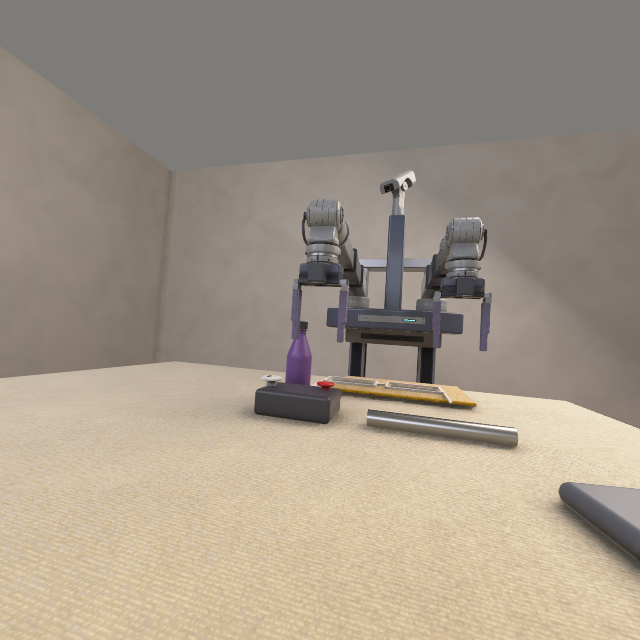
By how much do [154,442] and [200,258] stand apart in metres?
3.35

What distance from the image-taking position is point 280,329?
316.3 centimetres

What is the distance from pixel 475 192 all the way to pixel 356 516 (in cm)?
311.9

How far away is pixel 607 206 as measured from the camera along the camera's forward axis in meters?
2.49

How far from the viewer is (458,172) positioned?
2804mm

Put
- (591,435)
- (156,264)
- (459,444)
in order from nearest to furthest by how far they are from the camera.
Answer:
1. (459,444)
2. (591,435)
3. (156,264)

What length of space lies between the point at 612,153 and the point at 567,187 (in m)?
0.40

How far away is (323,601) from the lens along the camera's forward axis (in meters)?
0.19

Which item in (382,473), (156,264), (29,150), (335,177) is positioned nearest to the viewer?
(382,473)

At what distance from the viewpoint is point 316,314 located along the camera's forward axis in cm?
307.3

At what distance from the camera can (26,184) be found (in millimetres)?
2273

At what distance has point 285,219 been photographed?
10.575 ft

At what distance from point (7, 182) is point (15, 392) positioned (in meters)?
2.45

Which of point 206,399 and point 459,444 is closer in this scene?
point 459,444

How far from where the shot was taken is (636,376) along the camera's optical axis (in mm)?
2375

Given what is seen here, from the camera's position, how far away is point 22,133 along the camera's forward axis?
2.23m

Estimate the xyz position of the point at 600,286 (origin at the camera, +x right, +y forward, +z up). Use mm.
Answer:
(2251, 2470, 269)

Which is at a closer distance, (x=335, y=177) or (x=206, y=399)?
(x=206, y=399)

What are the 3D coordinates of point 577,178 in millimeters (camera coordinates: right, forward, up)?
(2139, 2557, 1176)

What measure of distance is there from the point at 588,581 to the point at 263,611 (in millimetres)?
228

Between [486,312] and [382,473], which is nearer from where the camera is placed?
[382,473]

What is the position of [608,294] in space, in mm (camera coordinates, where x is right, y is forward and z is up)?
(2300, 2453, 203)

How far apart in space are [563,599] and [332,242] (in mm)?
522
